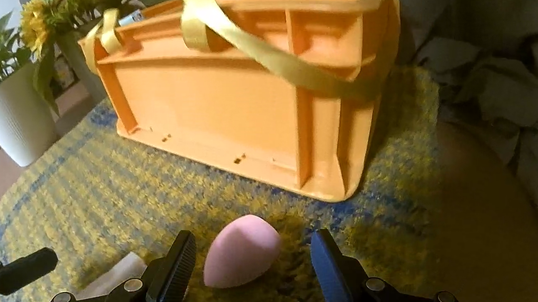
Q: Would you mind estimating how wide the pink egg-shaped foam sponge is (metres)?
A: 0.036
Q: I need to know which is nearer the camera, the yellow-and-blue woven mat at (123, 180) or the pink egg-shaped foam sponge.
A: pink egg-shaped foam sponge
